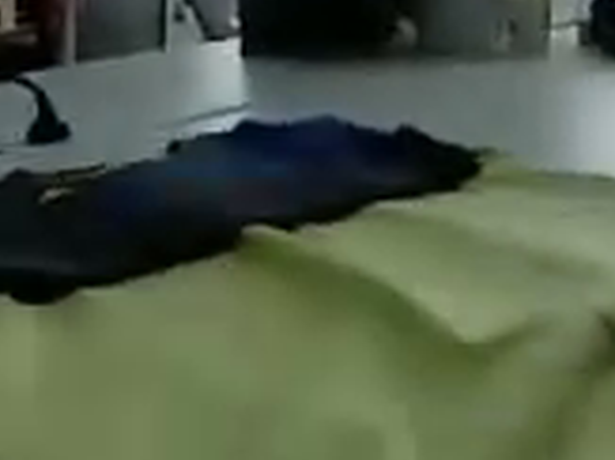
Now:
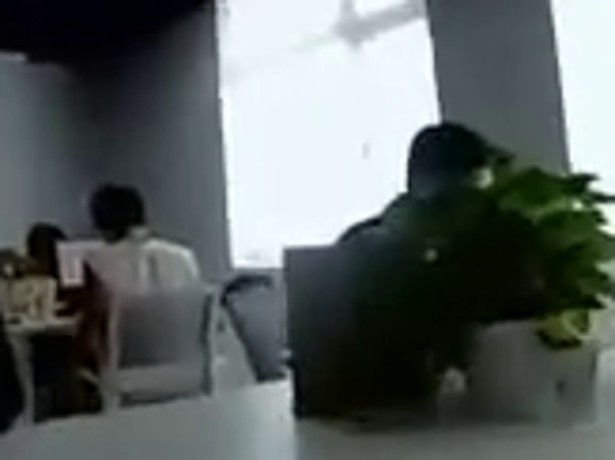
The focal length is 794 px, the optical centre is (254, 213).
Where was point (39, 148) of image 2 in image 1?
out of view
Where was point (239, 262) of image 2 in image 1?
out of view
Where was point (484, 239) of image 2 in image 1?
out of view
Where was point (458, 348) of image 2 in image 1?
out of view
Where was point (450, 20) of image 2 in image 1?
out of view
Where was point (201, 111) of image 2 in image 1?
out of view
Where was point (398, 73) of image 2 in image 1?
out of view
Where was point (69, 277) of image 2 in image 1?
out of view
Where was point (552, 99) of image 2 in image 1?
out of view
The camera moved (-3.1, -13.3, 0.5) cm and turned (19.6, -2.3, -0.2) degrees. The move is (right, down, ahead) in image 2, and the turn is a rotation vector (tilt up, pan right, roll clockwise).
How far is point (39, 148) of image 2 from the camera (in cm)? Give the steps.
In image 1: out of view, so can't triangulate
Depth ≈ 554.3 cm
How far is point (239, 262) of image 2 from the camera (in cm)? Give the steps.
In image 1: out of view, so can't triangulate
Depth ≈ 463.2 cm
